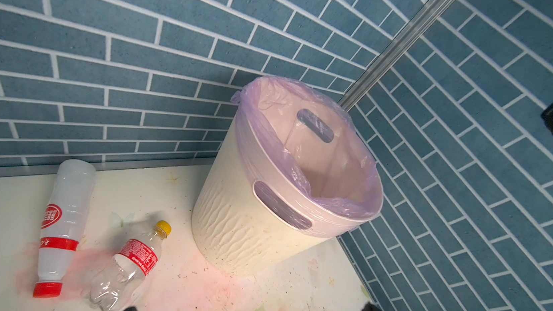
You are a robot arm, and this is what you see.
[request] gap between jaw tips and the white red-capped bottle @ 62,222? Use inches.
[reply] approx. 15.2in
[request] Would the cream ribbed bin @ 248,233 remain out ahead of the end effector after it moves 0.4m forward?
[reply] no
